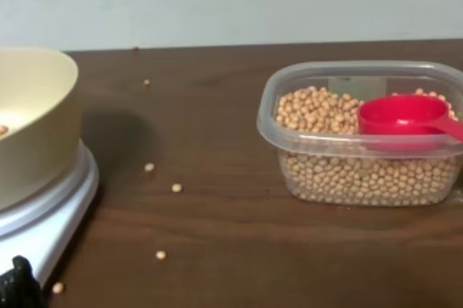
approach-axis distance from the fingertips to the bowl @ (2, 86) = 30.3 cm
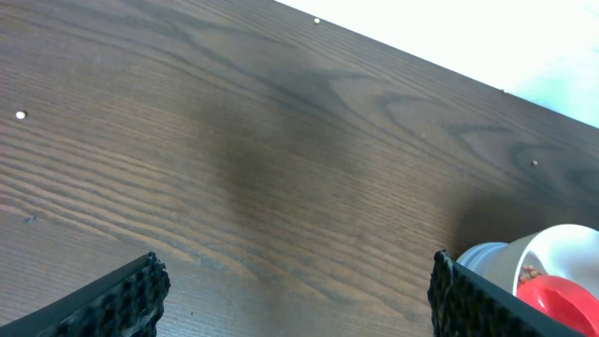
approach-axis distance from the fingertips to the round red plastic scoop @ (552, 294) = 12.2 cm
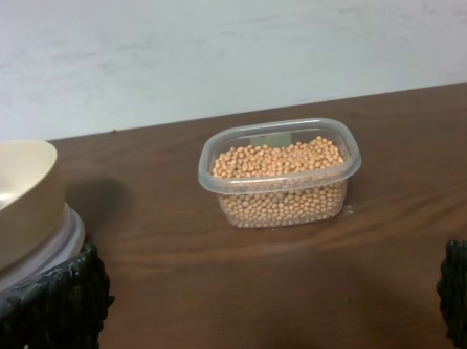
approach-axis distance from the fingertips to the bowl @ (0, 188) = 25.2 cm
